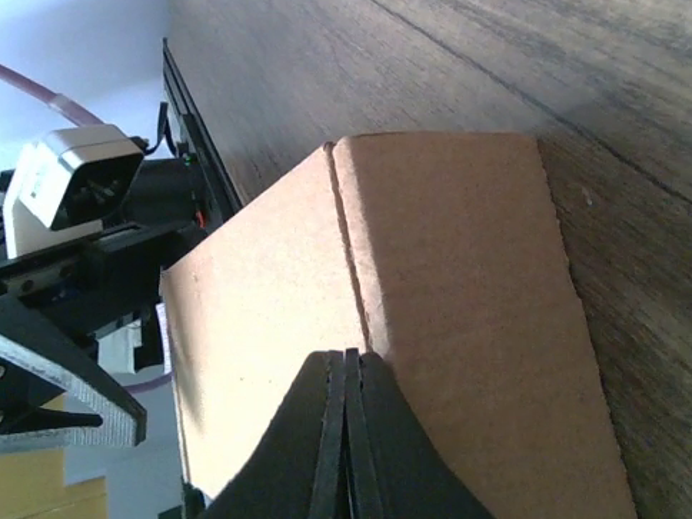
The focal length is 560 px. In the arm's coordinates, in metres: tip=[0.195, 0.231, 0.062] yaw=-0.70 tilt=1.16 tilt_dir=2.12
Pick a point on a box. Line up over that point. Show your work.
Box: at (405, 246)
Going straight down, the gripper lands at: (524, 342)
Offset right in the image ≈ -0.002 m
Offset up in the image ≈ 0.021 m
Image right, in the arm's axes = (cos(yaw), sin(yaw)) = (cos(-0.70), sin(-0.70)) = (0.765, -0.644)
Image up, in the arm's axes = (-sin(yaw), cos(yaw)) = (0.644, 0.765)
Move = offset right × image right + offset up × image up = -0.002 × (0.765, -0.644) + 0.021 × (0.644, 0.765) = (0.012, 0.017) m
Goal = tip + move = (0.195, 0.231) + (0.012, 0.017) = (0.207, 0.248) m
Distance to move = √(0.012² + 0.017²) = 0.021 m
Lined up before the move (within 0.02 m)? 0.021 ≥ 0.02, so no
